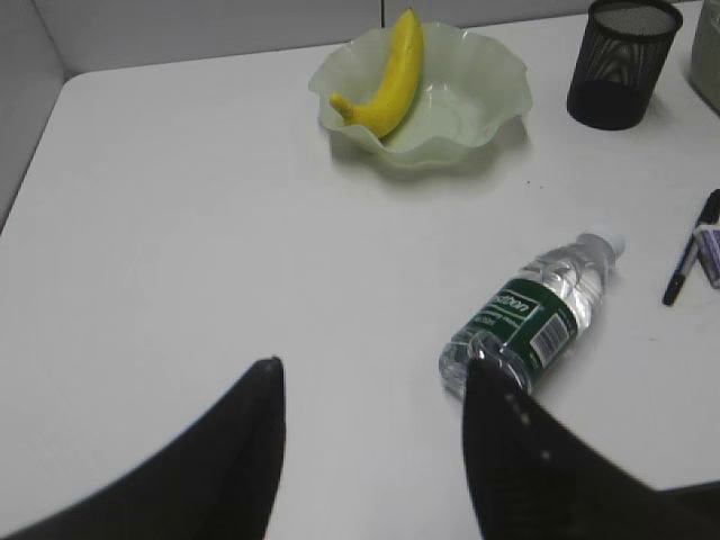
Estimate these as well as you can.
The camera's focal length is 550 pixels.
how much left or right till im lined up with the bottle at [540, 315]
(in millimeters) Tell me briefly. Around 110mm right.
How far must I push the gripper forward so the fingertips line up with the bottle at [540, 315]? (in millimeters) Tell me briefly. 216mm.
